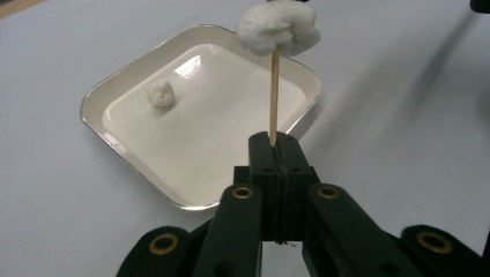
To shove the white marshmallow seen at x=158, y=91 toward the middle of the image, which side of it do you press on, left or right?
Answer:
left
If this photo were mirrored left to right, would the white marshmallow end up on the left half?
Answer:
no
